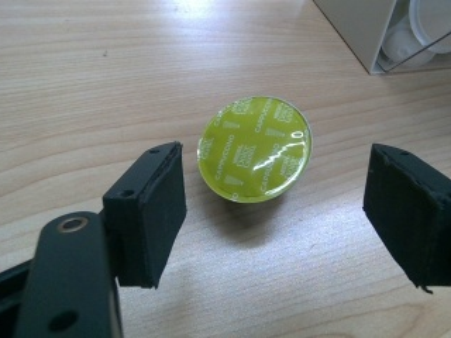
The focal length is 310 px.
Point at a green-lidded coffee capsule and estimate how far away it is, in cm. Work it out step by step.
Pixel: (254, 148)
Opposite edges: (198, 149), (310, 149)
Span in the image = 310 - 198 = 112 px
Physical span ≈ 5.0 cm
Distance from the camera = focal length * physical span / span in the image = 310 * 5.0 / 112 = 13.8 cm
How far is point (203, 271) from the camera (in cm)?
13.8
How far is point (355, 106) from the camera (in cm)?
21.7
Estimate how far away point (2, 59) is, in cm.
19.4
